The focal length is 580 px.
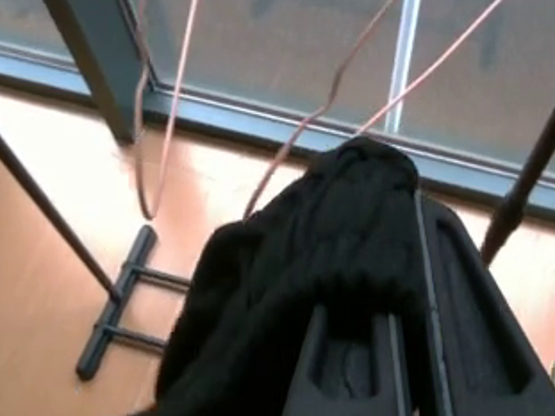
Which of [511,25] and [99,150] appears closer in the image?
[511,25]

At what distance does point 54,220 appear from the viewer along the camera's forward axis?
1.11 metres

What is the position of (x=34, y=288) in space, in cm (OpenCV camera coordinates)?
(-58.3, 19.9, 148.6)

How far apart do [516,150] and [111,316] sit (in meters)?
1.07

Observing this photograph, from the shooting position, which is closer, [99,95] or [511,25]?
[511,25]

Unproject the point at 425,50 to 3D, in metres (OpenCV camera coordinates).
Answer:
(0.325, -0.341, 1.246)

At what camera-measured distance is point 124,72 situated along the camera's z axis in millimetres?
1524

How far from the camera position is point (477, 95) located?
1304 millimetres

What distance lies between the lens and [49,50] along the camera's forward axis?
5.720 feet

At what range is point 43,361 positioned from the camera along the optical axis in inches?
54.84

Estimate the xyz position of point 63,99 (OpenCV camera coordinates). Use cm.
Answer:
(-60.0, -30.7, 175.9)

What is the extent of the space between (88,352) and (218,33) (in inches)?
31.63

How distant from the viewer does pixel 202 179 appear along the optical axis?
1.60m

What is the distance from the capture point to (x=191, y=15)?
138.5 cm

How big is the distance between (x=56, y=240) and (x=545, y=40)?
1.25 metres

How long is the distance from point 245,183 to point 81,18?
54.0cm

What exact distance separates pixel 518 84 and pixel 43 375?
125.6 centimetres

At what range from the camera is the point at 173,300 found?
56.63 inches

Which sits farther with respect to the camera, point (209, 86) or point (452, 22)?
point (209, 86)

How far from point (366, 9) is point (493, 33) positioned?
10.47 inches

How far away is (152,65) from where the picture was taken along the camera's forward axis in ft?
5.33
